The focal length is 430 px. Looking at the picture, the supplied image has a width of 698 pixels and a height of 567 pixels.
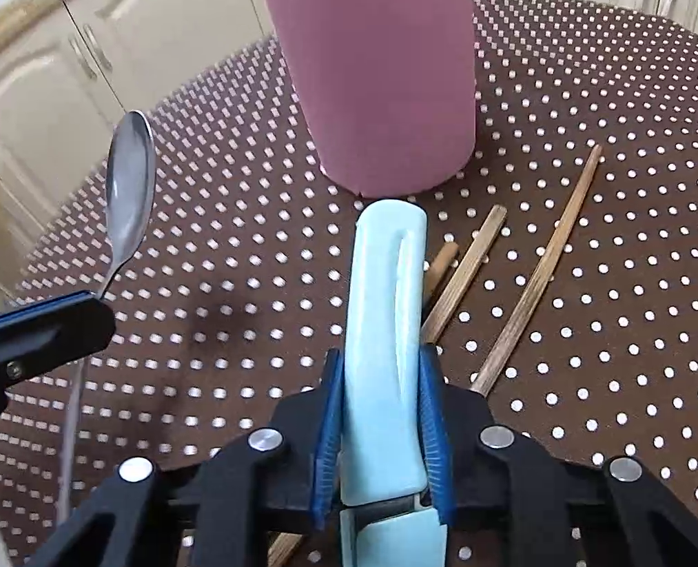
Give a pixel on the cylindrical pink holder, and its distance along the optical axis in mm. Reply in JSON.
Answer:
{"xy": [378, 68], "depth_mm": 133}

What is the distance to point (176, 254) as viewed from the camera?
0.200m

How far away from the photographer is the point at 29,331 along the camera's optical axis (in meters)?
0.100

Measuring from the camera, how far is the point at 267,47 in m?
0.301

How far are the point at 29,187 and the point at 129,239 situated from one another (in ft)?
3.870

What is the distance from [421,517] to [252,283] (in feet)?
0.394

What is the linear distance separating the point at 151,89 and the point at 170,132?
2.851ft

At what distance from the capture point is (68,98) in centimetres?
82.5

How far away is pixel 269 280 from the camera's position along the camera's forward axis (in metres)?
0.180

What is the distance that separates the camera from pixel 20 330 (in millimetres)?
98

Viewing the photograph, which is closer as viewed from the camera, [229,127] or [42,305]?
[42,305]

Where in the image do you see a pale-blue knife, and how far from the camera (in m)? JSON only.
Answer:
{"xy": [386, 309], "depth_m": 0.121}

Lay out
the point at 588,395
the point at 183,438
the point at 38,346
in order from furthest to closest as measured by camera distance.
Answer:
the point at 183,438 → the point at 588,395 → the point at 38,346

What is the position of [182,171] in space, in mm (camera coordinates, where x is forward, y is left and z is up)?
(235, 100, 65)

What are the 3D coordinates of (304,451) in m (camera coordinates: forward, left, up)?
(0.083, 0.010, -0.035)

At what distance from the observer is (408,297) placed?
12.3 centimetres

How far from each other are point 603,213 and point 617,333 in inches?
2.26

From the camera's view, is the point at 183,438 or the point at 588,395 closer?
the point at 588,395

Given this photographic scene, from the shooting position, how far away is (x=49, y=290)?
211mm
